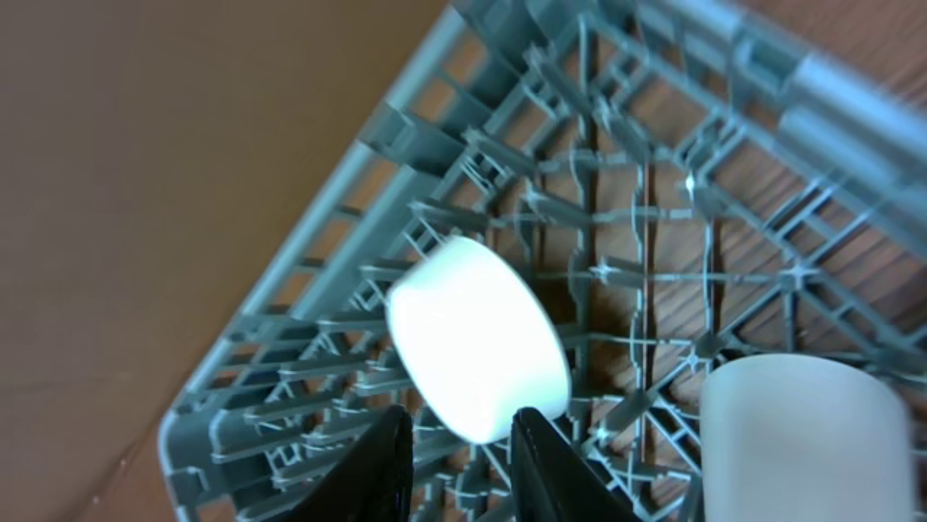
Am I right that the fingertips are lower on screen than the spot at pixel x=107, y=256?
yes

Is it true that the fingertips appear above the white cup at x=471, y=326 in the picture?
no

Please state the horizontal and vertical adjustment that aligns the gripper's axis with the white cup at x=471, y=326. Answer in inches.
right: 0.2 in, down: 2.5 in

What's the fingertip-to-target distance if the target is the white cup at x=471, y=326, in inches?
roughly 6.0 in

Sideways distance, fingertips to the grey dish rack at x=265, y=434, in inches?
left: 7.1 in

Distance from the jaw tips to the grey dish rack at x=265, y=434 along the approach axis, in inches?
roughly 9.9 in

